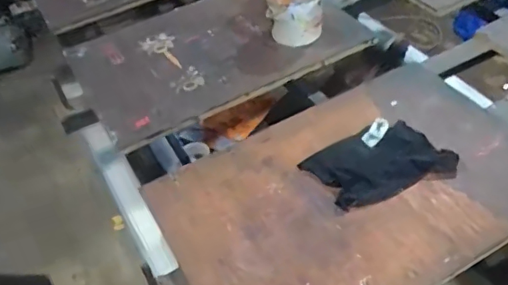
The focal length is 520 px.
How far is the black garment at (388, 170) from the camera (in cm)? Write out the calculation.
Edge pixels: (298, 166), (458, 155)
Real size ≈ 26.0 cm
Size in the image = sqrt((458 - 298)^2 + (166 - 155)^2) = 160 px
Depth = focal length * real size / size in the image = 520 * 26.0 / 160 = 84.5 cm
